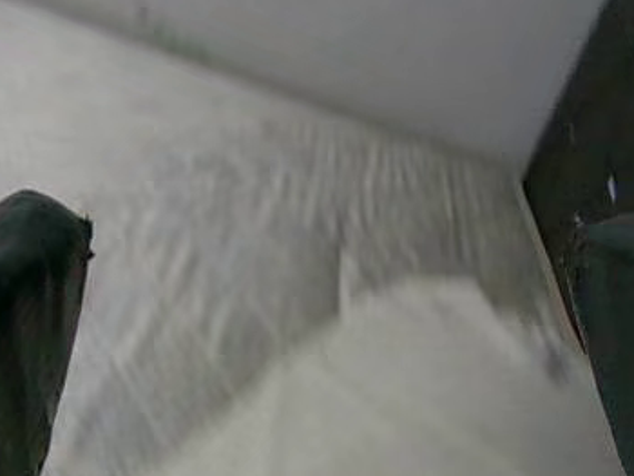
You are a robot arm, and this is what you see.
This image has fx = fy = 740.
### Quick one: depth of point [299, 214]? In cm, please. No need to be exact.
I'd say 106 cm.

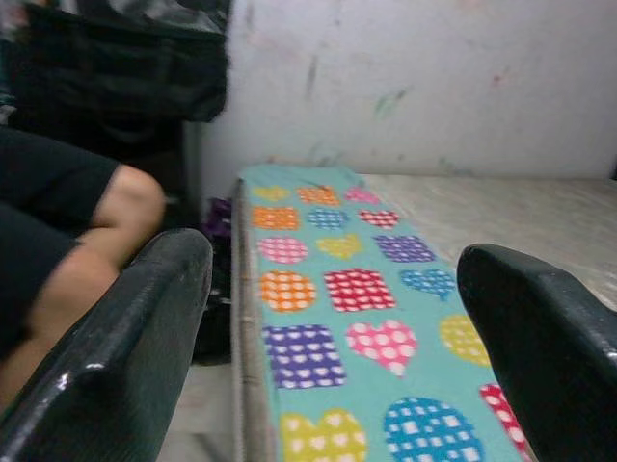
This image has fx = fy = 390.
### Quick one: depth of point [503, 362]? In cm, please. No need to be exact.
I'd say 8 cm.

